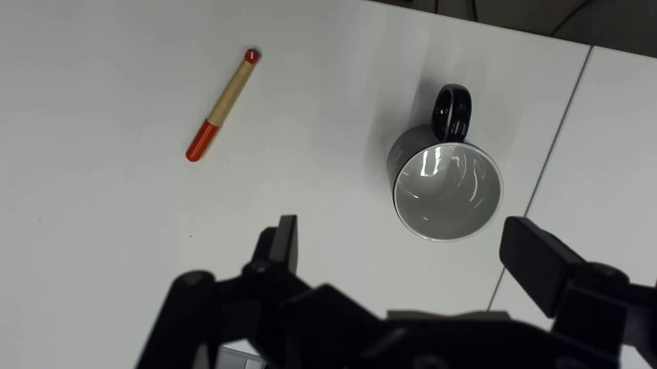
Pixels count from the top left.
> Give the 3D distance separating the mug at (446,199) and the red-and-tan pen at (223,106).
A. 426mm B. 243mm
B
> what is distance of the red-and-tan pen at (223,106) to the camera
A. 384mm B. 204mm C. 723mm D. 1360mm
A
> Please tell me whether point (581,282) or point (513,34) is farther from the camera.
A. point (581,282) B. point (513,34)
B
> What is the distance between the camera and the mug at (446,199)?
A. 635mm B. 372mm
B
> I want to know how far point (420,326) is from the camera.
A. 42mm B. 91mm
B
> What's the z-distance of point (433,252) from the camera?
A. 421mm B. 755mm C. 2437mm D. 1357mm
A
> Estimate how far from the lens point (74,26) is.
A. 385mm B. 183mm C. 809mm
A
